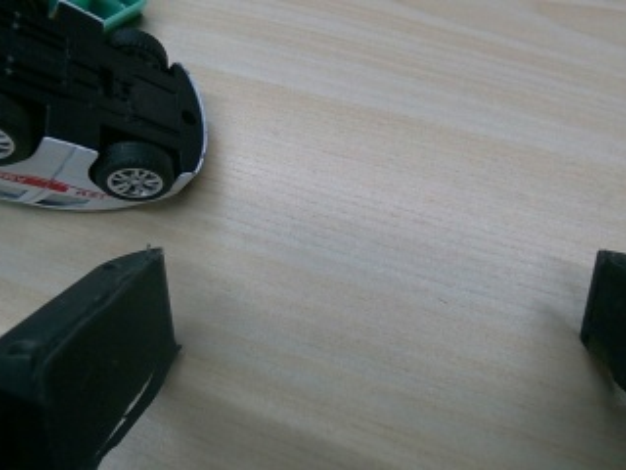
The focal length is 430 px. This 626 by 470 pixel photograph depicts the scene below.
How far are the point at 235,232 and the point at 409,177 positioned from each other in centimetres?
4.9

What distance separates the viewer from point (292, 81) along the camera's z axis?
13.4 cm

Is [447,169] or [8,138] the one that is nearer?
[8,138]

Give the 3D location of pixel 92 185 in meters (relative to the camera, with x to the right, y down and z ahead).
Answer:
(-0.050, -0.011, 0.100)

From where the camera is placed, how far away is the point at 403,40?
0.140 metres

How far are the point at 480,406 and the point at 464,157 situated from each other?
0.066 m

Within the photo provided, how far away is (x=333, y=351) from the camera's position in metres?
0.096

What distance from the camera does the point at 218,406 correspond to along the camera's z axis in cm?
9.2

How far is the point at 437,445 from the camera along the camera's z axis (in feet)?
0.282

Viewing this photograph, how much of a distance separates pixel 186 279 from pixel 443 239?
6.5cm

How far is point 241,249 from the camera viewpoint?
109 millimetres

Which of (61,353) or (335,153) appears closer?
(61,353)

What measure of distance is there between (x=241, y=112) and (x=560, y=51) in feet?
0.347

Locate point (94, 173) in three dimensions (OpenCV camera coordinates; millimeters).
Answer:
(-48, -14, 96)

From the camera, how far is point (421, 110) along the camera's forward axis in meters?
0.126

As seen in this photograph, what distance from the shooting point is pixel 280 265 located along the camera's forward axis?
10.6 cm

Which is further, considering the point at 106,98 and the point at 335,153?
the point at 335,153

